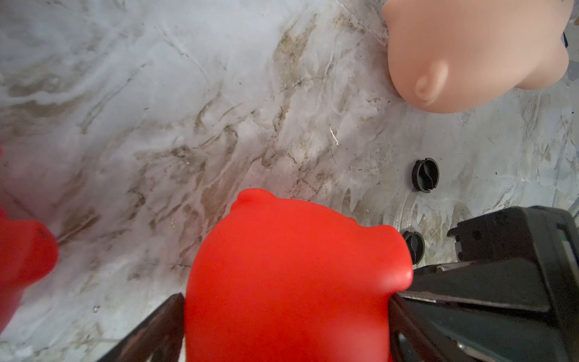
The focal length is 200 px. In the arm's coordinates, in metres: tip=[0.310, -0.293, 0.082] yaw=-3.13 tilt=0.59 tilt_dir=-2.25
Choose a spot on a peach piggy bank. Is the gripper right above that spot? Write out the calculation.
Peach piggy bank: pixel (467, 49)
Going straight down, the gripper lands at: (286, 303)
Offset right in the picture ≈ 0.124 m
Offset up in the picture ≈ 0.132 m
Picture right, in the arm's axes = (cos(yaw), sin(yaw)) = (cos(-3.13), sin(-3.13)) = (-1.000, -0.012)
Picture up, in the arm's axes = (-sin(yaw), cos(yaw)) = (0.012, -1.000)
Move = offset right × picture right + offset up × picture up = 0.124 × (-1.000, -0.012) + 0.132 × (0.012, -1.000) = (-0.122, -0.133) m
New position = tip + move = (0.310, -0.293) + (-0.122, -0.133) = (0.188, -0.426) m
Distance to move = √((-0.122)² + (-0.133)²) = 0.180 m
Lined up (within 0.02 m)? 0.180 ≥ 0.02, so no
